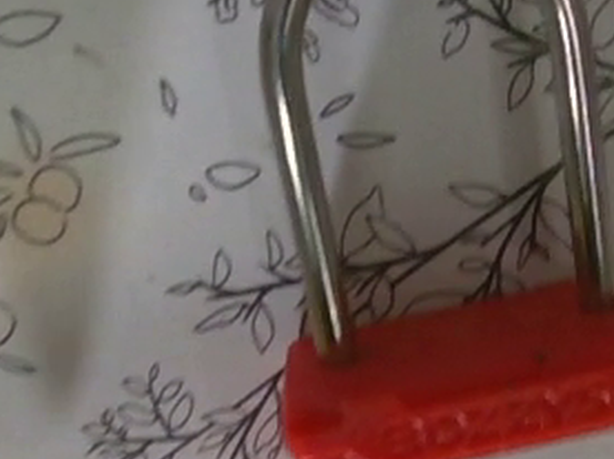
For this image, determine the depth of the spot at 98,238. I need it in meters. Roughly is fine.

0.09

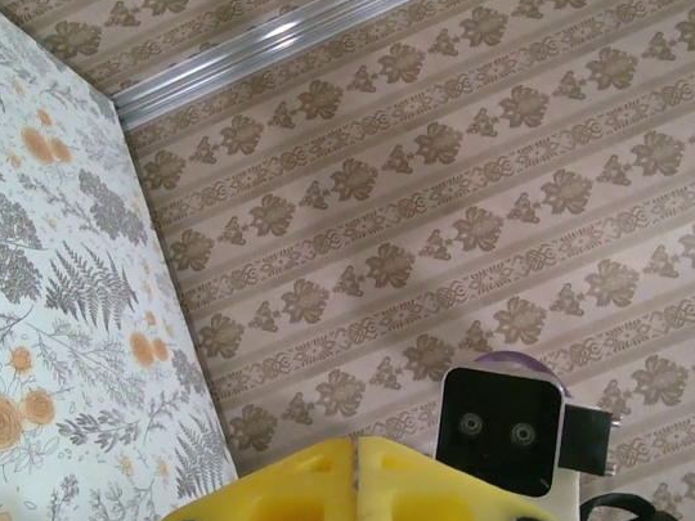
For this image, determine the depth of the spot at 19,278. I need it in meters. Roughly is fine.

0.41

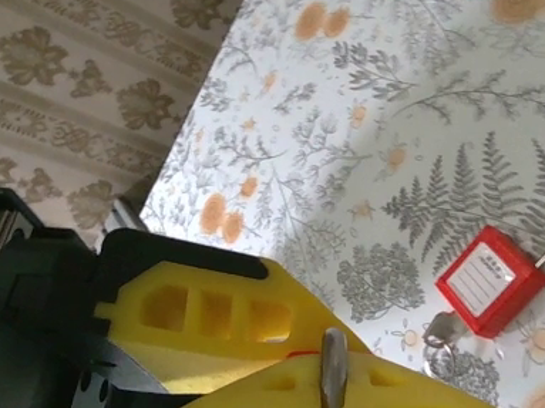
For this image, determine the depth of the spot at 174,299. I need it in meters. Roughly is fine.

0.13

